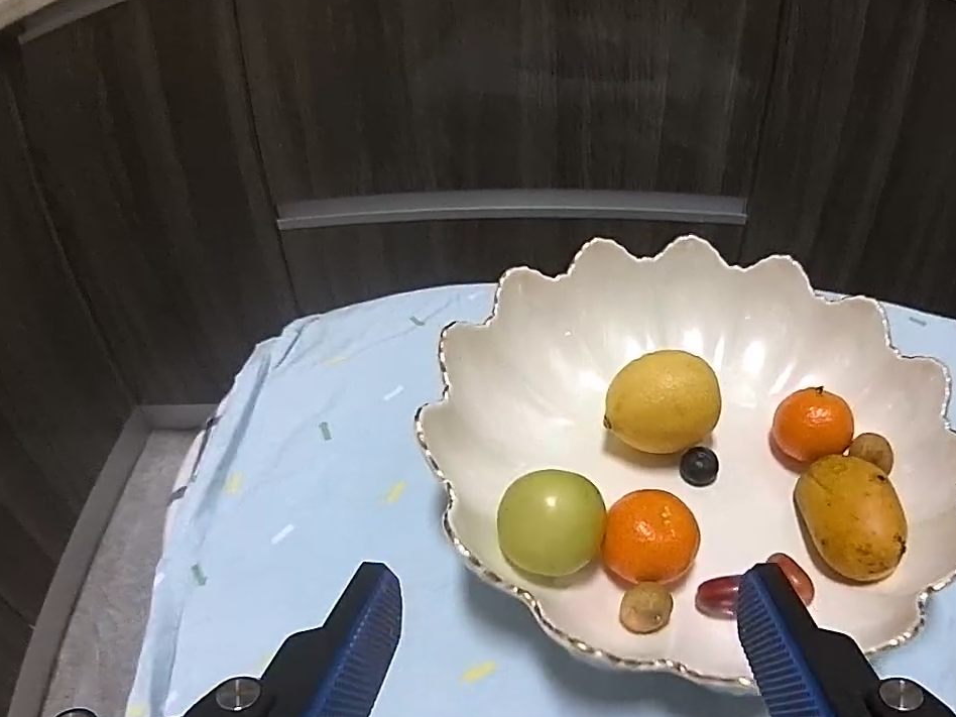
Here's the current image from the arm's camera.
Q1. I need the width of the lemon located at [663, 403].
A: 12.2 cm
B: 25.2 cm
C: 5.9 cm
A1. C

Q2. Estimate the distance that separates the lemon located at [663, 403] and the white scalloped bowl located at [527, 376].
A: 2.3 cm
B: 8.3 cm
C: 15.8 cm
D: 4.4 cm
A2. B

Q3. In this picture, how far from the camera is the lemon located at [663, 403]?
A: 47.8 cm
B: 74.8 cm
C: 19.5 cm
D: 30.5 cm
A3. D

